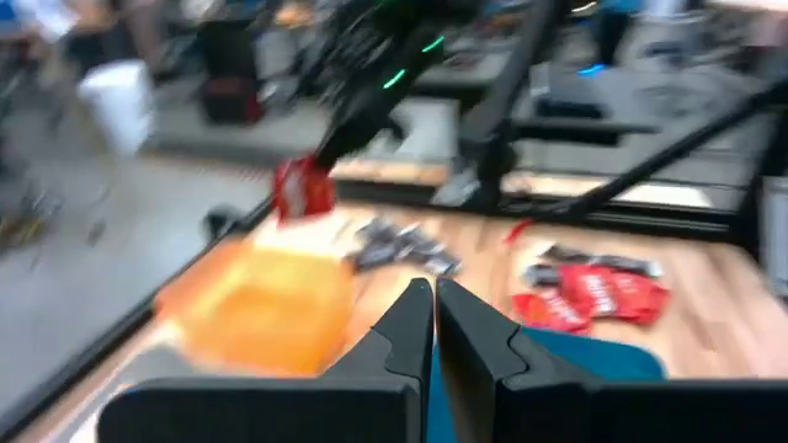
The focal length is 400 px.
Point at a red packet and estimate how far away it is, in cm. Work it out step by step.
Pixel: (546, 313)
Edge pixels: (514, 302), (579, 314)
Apparent size = √((579 − 514)² + (314 − 302)²) = 66 px
True size ≈ 7.3 cm
Distance from the camera = focal length × true size ÷ apparent size = 400 × 7.3 ÷ 66 = 44.2 cm
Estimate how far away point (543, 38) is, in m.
0.570
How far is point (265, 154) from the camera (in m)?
3.356
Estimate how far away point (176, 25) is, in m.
4.099
